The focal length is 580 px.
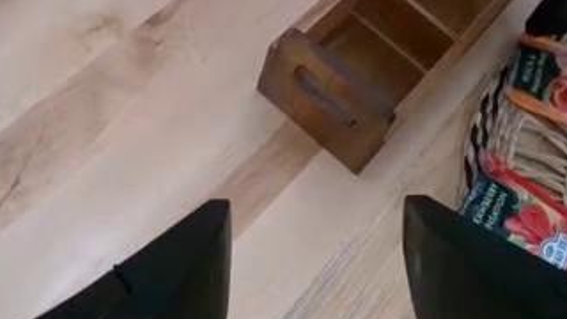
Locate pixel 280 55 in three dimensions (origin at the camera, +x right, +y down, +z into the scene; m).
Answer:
(-0.002, -0.054, 0.296)

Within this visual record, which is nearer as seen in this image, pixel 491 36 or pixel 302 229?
pixel 302 229

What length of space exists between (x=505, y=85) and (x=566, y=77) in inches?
1.81

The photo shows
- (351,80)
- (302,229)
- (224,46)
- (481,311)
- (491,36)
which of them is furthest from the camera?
(491,36)

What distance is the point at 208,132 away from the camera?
12.79 inches

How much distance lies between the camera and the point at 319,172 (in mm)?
329

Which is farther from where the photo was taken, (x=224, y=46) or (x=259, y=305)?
(x=224, y=46)

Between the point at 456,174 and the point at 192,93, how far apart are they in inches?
6.42

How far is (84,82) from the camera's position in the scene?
1.053 feet

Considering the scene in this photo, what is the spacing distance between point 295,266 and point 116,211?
0.10 metres

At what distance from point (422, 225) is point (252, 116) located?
24.6cm

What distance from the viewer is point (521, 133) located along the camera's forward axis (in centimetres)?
35.7

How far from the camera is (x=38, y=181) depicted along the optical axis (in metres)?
0.30

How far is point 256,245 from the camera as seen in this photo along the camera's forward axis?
306 mm

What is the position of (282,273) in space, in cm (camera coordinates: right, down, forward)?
(-0.1, 5.9, 30.3)

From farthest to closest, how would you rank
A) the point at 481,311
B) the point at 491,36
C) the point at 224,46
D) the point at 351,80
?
the point at 491,36, the point at 224,46, the point at 351,80, the point at 481,311

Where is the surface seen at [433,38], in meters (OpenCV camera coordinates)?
(0.087, -0.071, 0.332)

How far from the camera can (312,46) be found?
28.0cm

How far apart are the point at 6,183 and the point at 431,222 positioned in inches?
10.20

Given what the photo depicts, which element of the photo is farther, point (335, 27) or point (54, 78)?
point (335, 27)

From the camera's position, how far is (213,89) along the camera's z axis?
33.5 centimetres

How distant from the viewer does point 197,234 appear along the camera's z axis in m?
0.09
